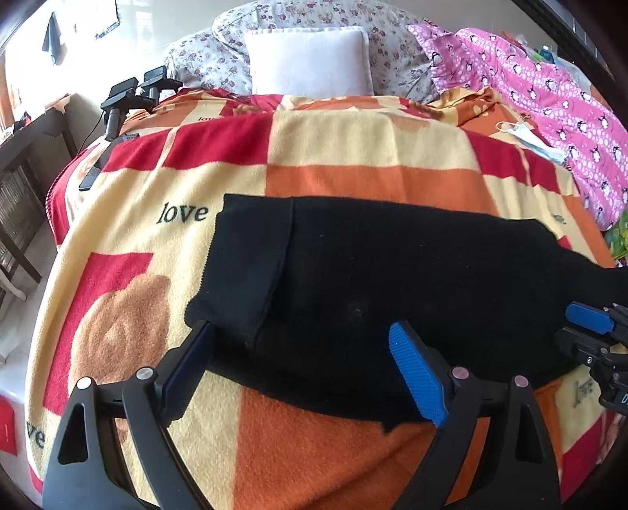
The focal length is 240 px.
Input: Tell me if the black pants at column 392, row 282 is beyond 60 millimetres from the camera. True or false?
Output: true
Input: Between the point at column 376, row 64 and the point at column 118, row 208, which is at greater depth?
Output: the point at column 376, row 64
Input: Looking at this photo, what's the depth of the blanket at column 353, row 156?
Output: approx. 224 millimetres
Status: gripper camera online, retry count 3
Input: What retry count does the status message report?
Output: 3 retries
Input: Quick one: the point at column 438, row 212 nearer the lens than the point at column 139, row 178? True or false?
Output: true
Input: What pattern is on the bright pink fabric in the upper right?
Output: It is printed with small penguin-like figures and light specks.
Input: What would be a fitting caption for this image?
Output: Robot grippers over dark clothing on a bed
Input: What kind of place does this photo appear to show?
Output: It appears to be a bedroom, looking across a bed.
